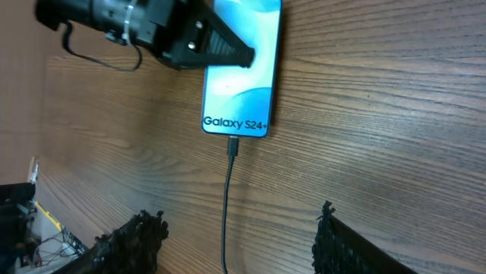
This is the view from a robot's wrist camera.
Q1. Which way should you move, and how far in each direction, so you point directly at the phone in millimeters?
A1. 4 millimetres left, 7 millimetres up

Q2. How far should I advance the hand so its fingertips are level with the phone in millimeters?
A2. 201 millimetres

